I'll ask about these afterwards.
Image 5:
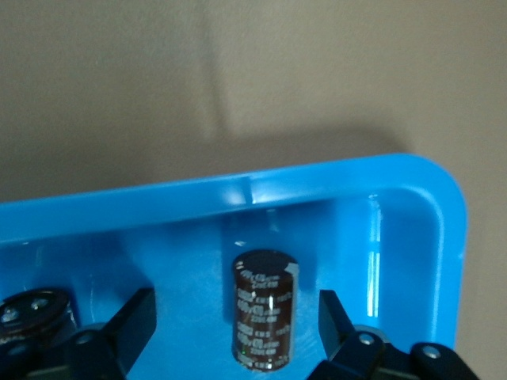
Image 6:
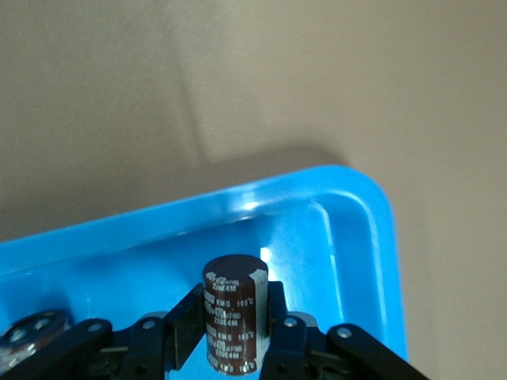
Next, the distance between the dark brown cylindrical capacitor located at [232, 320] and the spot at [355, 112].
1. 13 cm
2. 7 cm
1.
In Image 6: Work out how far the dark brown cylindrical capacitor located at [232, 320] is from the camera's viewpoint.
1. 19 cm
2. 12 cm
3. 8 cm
2.
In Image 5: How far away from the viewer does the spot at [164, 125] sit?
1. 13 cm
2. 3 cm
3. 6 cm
1.
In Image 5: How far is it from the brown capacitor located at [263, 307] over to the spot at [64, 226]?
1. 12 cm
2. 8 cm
2.
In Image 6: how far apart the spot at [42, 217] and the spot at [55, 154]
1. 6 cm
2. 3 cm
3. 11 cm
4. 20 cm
2.
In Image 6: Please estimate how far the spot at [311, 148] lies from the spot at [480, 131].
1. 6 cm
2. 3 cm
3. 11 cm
3.
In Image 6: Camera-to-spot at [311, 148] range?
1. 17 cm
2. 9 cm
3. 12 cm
1.
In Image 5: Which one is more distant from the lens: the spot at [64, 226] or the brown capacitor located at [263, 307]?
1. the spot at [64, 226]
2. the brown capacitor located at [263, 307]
2.
